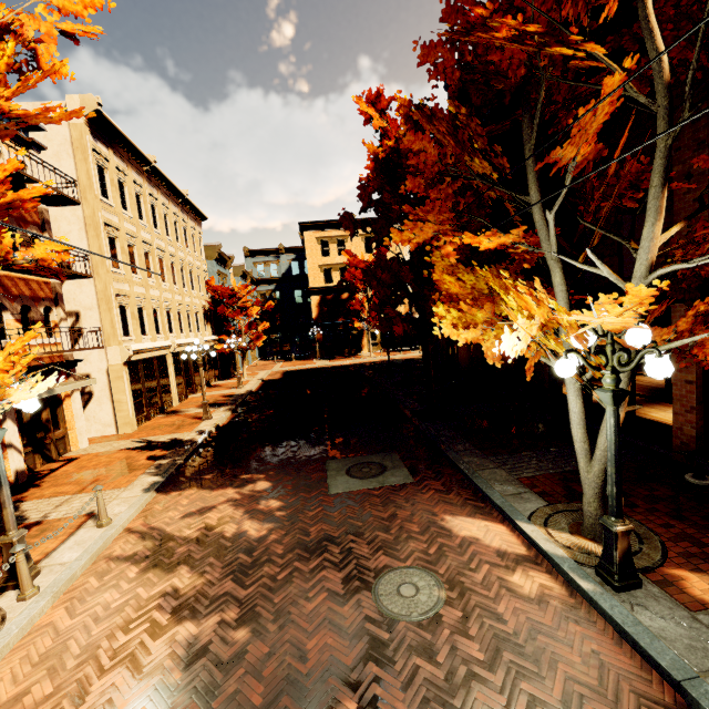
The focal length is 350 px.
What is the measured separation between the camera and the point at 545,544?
560cm

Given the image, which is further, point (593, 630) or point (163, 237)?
point (163, 237)

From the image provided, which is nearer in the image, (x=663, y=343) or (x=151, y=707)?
(x=151, y=707)

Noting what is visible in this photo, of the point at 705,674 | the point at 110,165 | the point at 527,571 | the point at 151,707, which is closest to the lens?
the point at 705,674

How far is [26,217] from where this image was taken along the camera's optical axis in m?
12.1

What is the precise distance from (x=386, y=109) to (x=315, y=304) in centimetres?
2940

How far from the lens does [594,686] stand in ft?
11.9

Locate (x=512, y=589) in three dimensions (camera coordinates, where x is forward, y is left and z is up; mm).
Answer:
(4969, -2213, -3300)

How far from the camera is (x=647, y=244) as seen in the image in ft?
14.8

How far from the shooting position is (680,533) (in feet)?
18.4

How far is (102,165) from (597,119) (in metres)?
18.8

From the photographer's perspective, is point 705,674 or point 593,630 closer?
point 705,674

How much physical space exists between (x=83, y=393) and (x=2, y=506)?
35.9 ft

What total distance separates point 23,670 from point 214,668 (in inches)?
98.3

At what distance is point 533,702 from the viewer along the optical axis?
354 centimetres

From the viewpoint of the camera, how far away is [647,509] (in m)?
6.33

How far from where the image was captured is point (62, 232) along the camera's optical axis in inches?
568

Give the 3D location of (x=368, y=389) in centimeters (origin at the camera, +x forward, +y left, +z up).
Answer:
(2030, -79, -200)

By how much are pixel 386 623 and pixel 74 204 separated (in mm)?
16313

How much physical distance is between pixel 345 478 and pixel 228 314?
21.1 meters

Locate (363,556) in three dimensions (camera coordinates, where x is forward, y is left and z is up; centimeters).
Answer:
(597, -16, -341)

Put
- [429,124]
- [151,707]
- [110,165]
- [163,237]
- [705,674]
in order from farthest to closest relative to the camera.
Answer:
[163,237] → [110,165] → [429,124] → [151,707] → [705,674]

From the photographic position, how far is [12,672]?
4.44 meters
